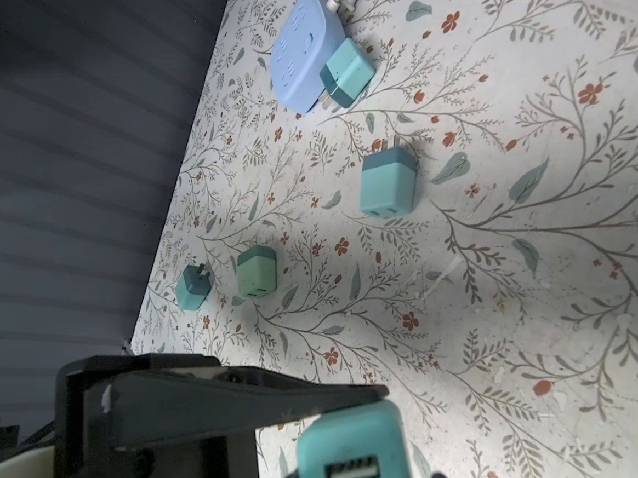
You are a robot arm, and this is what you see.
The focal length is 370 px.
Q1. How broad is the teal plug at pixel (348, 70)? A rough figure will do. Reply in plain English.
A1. Roughly 2 inches.

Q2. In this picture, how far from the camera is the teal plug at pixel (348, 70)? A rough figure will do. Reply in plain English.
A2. Around 14 inches.

